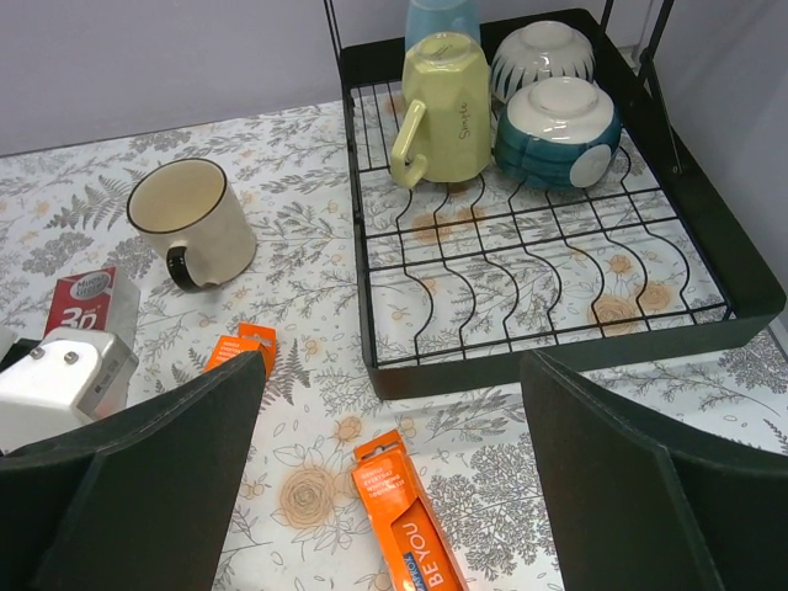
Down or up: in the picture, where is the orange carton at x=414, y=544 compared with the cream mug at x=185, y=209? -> down
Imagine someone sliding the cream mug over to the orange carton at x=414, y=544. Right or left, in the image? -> right
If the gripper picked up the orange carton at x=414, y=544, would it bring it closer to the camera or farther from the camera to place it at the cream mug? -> farther
